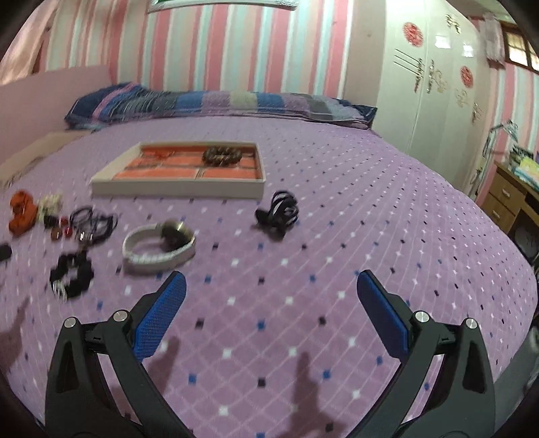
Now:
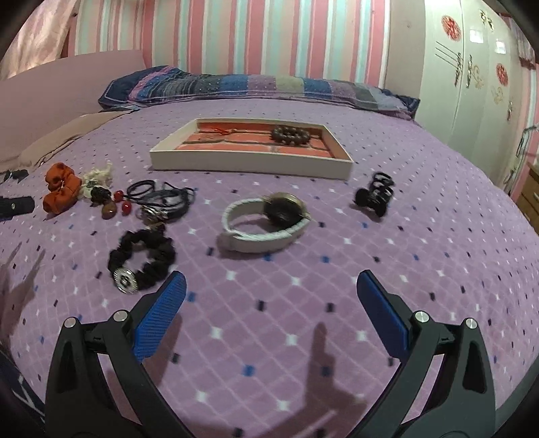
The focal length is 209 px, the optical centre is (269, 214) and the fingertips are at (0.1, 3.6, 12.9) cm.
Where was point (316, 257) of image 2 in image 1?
[199, 277]
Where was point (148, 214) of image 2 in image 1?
[80, 239]
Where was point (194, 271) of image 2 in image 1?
[105, 285]
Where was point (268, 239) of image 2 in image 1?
[152, 262]
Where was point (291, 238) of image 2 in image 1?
[177, 260]
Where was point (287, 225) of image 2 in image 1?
[173, 249]
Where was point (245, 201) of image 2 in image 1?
[141, 230]
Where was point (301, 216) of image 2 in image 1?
[187, 241]
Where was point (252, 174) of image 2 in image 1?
[171, 199]
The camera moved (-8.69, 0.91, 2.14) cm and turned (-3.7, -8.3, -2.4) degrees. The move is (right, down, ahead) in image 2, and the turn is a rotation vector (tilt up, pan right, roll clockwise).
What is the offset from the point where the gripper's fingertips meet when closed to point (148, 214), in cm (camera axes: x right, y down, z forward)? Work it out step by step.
In image 1: (80, 239)
Lens distortion: too large to triangulate
Estimated depth ≈ 20.4 cm
Right of the camera ≈ -13.4 cm
Down from the camera ≈ 0.0 cm
Offset = (right, down, depth) − fingertips = (-13.4, 0.0, 20.4) − (0.1, 3.6, 12.9) = (-13.5, -3.6, 7.5) cm
Would closing now pinch that exact spot? no
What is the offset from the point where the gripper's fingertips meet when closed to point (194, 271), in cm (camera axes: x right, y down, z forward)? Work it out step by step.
In image 1: (105, 285)
Lens distortion: too large to triangulate
Estimated depth ≈ 16.6 cm
Right of the camera ≈ -6.4 cm
Down from the camera ≈ 4.8 cm
Offset = (right, down, depth) − fingertips = (-6.4, 4.8, 16.6) − (0.1, 3.6, 12.9) = (-6.5, 1.2, 3.7) cm
Would closing now pinch that exact spot? no
